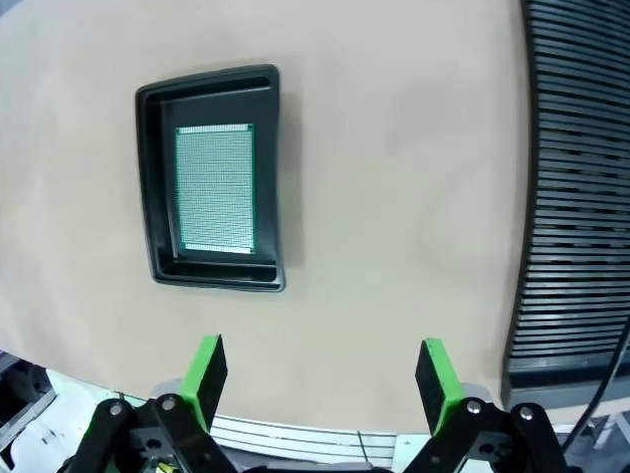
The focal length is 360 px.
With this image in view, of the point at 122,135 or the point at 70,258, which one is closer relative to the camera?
the point at 122,135

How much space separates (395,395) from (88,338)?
1.333ft

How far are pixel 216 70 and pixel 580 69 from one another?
30.6 cm

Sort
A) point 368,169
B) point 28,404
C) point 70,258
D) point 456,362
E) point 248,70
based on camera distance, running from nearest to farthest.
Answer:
1. point 248,70
2. point 368,169
3. point 456,362
4. point 70,258
5. point 28,404

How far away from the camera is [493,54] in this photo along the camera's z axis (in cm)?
25.1

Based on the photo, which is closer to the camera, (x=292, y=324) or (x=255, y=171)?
(x=255, y=171)

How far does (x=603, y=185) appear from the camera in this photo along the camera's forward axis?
0.239m

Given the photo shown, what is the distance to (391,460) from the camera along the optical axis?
21.34 inches

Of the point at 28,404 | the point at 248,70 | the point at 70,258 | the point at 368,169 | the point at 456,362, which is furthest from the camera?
the point at 28,404

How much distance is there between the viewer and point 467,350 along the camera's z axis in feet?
1.063

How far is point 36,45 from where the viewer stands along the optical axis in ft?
1.053

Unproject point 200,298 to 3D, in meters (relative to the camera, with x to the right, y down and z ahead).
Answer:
(-0.120, 0.065, 0.361)

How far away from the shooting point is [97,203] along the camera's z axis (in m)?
0.357

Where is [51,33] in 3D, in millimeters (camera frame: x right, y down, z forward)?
(-333, -260, 313)

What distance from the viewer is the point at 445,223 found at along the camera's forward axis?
0.975 ft

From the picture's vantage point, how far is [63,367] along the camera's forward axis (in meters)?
0.452

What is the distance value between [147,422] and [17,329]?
61.5 centimetres

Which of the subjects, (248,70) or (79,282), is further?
(79,282)

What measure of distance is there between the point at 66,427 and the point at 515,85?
920 millimetres

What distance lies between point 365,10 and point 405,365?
0.334 metres

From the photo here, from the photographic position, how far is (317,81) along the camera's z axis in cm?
28.5

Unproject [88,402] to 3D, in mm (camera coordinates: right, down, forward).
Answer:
(-506, 366, 630)

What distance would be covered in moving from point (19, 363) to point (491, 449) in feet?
7.718
